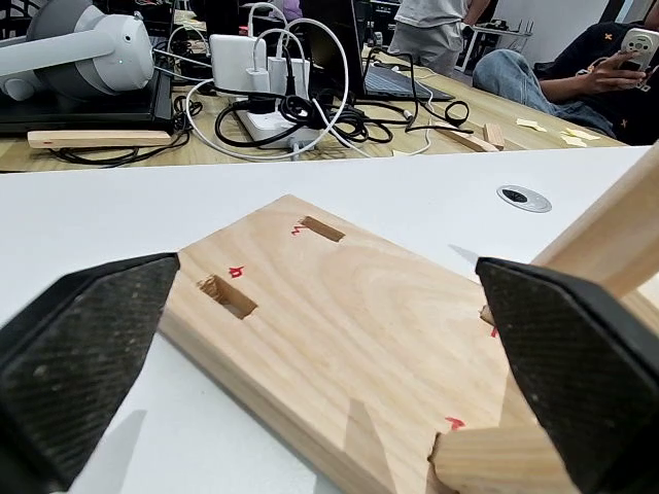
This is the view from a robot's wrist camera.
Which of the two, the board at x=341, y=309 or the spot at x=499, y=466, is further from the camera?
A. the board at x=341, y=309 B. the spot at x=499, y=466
A
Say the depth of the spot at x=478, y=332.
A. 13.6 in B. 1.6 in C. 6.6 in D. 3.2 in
C
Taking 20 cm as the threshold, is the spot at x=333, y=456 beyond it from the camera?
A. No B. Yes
A
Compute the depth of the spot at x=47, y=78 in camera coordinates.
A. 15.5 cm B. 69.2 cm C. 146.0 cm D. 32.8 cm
D
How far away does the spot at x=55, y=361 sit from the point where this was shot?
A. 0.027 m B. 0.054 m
B
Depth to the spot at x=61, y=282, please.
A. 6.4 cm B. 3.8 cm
A
